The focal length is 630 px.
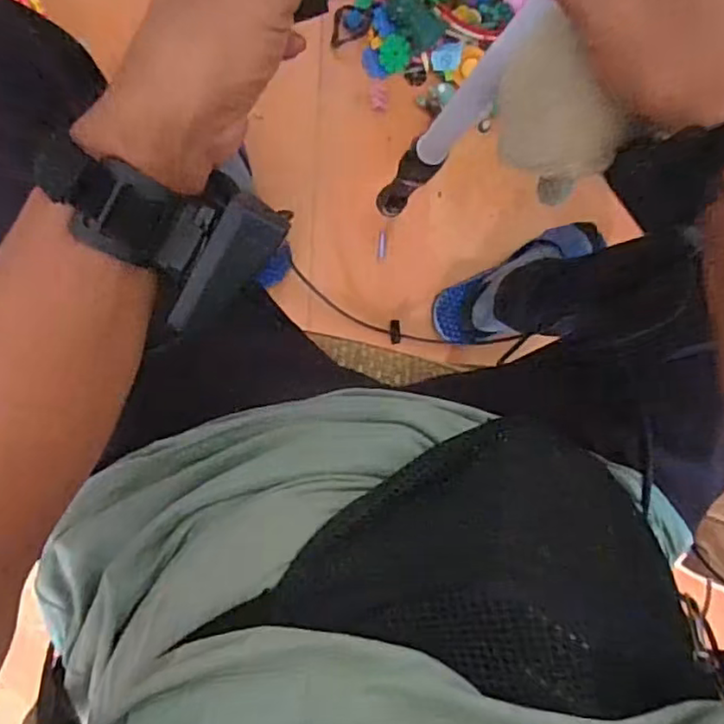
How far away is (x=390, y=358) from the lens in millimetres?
570

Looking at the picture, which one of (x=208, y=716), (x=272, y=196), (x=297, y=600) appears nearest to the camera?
(x=208, y=716)

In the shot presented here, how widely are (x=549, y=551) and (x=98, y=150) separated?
25.8cm

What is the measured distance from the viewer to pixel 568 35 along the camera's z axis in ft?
1.050

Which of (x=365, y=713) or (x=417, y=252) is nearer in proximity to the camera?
(x=365, y=713)

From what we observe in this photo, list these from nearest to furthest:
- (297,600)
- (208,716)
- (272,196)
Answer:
(208,716) < (297,600) < (272,196)

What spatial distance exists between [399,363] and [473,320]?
270 mm

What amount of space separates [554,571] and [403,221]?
0.644 metres

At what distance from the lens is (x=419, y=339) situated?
2.781ft

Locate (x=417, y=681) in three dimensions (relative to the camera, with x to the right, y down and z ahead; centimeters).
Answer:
(2.2, 12.4, 24.3)

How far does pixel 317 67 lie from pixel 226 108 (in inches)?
25.95

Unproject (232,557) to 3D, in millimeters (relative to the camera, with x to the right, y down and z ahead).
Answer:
(-64, 97, 311)

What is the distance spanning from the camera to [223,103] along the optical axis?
256 mm

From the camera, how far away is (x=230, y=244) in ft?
0.922

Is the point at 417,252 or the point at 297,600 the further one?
the point at 417,252

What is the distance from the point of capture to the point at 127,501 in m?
0.368

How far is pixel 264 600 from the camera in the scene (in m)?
0.284

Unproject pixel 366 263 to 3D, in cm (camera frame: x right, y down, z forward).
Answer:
(0.7, -13.6, 86.0)

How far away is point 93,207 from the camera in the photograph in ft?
0.823

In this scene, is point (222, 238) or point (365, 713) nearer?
point (365, 713)

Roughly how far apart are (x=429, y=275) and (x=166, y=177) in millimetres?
665

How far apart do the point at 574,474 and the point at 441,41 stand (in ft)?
2.393

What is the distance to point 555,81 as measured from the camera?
1.090 feet
